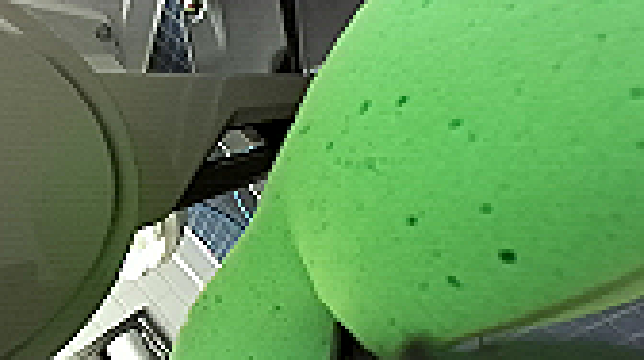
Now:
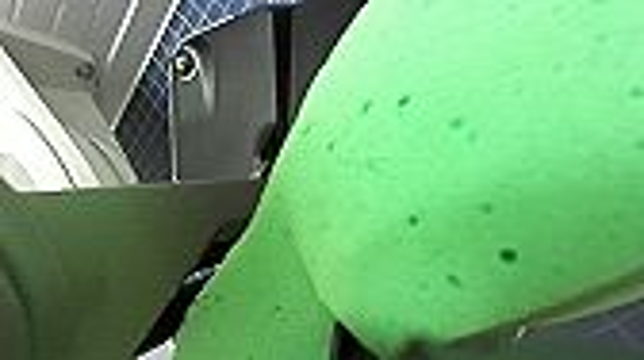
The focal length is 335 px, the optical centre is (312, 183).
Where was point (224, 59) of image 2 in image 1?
out of view
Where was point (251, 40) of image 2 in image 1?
out of view
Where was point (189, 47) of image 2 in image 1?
out of view
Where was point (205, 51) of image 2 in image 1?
out of view
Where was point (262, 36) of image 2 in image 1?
out of view
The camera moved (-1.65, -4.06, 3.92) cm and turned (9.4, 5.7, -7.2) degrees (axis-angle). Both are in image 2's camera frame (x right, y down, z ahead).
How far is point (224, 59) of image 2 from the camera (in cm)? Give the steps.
Same point in image 1: out of view, so can't triangulate
Estimated depth ≈ 53.9 cm
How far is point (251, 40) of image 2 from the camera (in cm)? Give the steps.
Same point in image 1: out of view, so can't triangulate
Estimated depth ≈ 51.4 cm
